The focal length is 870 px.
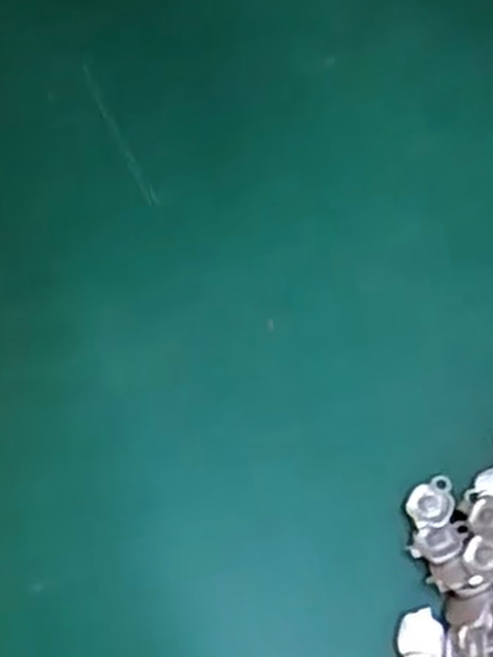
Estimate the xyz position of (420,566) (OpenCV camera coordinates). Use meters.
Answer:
(0.038, 0.053, 0.204)

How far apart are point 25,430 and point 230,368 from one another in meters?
0.053

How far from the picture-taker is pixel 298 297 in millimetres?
229

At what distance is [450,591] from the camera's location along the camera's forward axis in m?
0.201

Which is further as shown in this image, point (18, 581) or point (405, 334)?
point (405, 334)

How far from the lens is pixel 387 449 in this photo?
21.3cm

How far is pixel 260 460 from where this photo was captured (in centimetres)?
21.2

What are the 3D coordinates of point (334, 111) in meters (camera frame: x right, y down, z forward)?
(0.025, -0.063, 0.252)

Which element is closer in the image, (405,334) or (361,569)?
(361,569)

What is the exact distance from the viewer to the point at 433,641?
0.198m

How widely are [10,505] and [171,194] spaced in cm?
9.5

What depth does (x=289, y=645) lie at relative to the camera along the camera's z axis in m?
0.197

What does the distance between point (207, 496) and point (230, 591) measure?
0.022 meters

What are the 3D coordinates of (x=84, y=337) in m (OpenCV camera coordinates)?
(-0.042, 0.002, 0.221)

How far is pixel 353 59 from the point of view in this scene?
259 mm

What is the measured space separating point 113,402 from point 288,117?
0.097 metres

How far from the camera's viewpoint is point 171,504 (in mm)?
208

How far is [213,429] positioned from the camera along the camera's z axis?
8.48 inches

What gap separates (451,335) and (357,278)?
0.027 m
